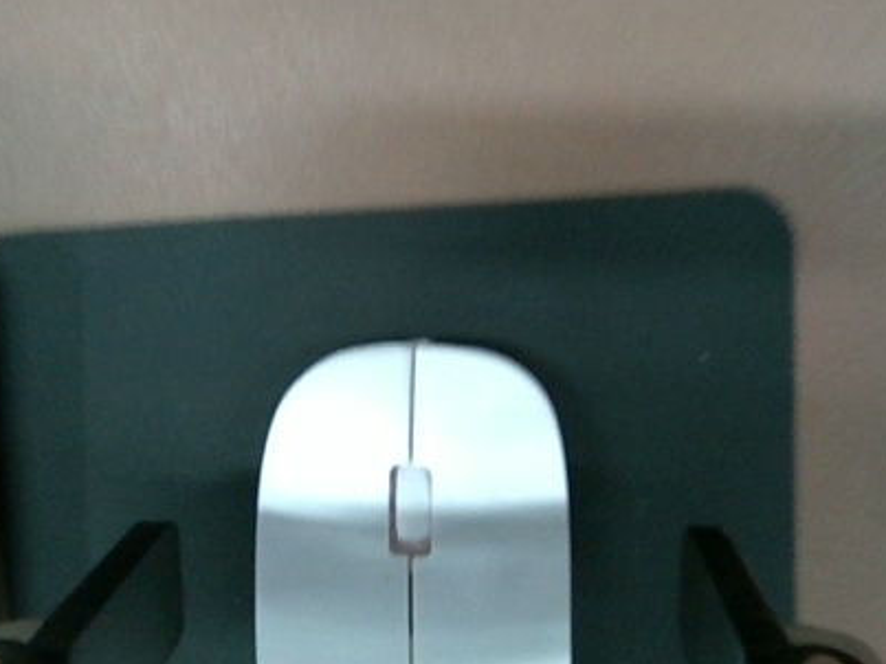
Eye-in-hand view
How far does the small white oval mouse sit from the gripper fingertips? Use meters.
approximately 0.021 meters
